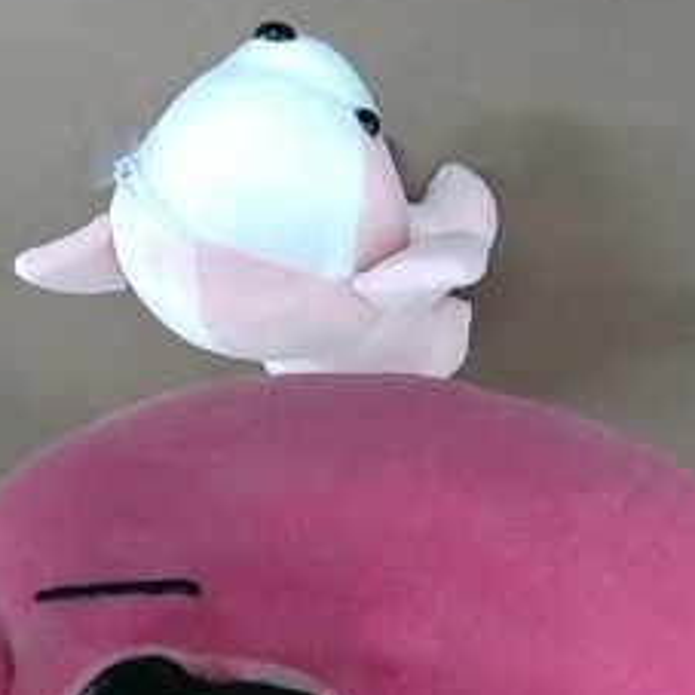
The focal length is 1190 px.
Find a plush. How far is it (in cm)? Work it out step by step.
Location: (258, 225)
Opposite edges: (140, 146), (480, 278)
Size in the image = √((480 − 140)² + (278 − 146)²) = 365 px
Real size ≈ 12.2 cm
Distance = focal length × real size / size in the image = 1190 × 12.2 / 365 = 39.8 cm
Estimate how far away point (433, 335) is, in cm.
50.2
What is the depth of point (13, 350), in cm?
64.7
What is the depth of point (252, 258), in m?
0.389
